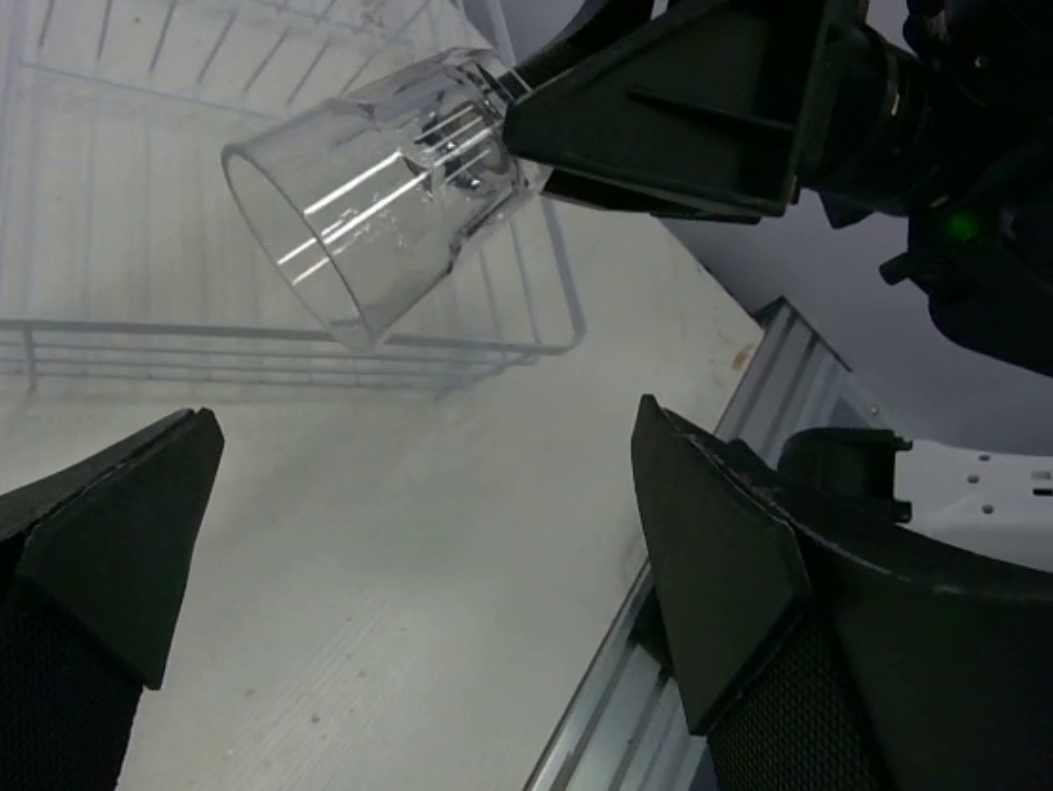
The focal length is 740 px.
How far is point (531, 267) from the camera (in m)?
0.582
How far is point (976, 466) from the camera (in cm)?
39.6
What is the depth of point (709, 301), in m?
0.683
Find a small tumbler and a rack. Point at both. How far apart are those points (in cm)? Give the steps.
Small tumbler: pixel (365, 192), depth ≈ 17.3 cm
Rack: pixel (160, 16), depth ≈ 51.4 cm
Gap in the image plane ≈ 26.8 cm
Depth gap = 51.4 − 17.3 = 34.1 cm
Straight-line distance = √(gap in the image plane² + depth gap²) = √(26.8² + 34.1²) = 43.4 cm
